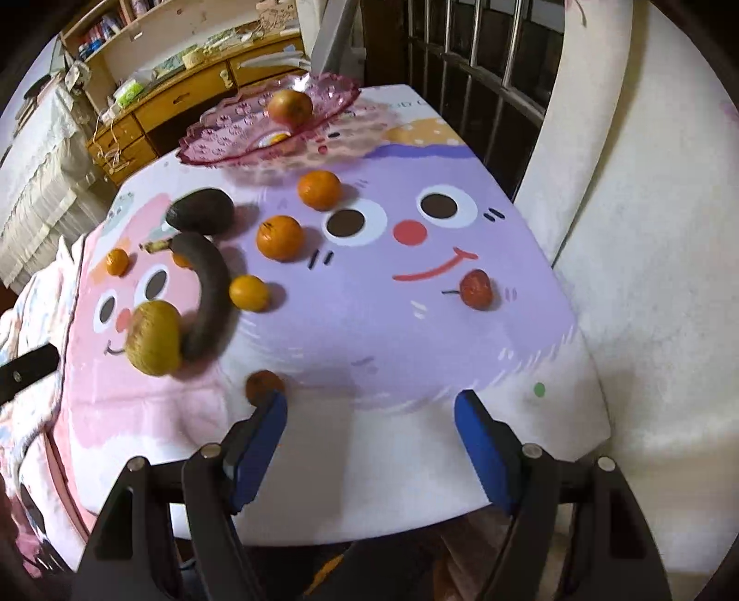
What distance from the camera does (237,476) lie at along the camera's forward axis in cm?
6.6

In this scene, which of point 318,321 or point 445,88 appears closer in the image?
point 318,321

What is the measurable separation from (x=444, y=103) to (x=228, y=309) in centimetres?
67.6

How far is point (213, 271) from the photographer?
0.232 metres

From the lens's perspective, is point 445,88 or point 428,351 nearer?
point 428,351

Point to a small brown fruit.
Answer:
(263, 386)

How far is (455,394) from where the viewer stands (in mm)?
206

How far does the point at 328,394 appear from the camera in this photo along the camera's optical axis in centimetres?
21.2

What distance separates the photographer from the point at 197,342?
213 mm

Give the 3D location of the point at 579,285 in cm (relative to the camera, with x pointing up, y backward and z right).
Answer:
(3.1, -21.4, 19.9)

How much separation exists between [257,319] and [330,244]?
10.0 cm

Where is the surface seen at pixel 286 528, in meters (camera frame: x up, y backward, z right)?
(-0.167, -0.171, -0.067)

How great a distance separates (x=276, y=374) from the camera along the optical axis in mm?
221

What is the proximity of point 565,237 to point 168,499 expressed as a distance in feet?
1.093

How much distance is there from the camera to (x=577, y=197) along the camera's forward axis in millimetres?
172

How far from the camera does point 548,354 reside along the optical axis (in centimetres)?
21.0

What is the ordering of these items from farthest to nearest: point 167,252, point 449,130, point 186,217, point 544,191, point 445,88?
point 445,88, point 449,130, point 167,252, point 186,217, point 544,191

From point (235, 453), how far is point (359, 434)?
139 millimetres

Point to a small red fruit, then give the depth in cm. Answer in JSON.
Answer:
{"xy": [475, 287], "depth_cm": 21.1}
